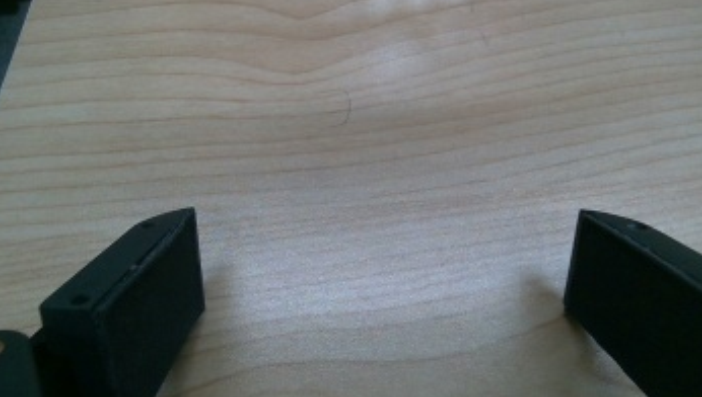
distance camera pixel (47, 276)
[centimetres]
10.4
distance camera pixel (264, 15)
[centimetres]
14.8
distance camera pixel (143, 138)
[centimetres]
12.4
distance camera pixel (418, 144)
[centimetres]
12.3
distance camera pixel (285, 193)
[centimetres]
11.6
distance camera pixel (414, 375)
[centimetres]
9.4
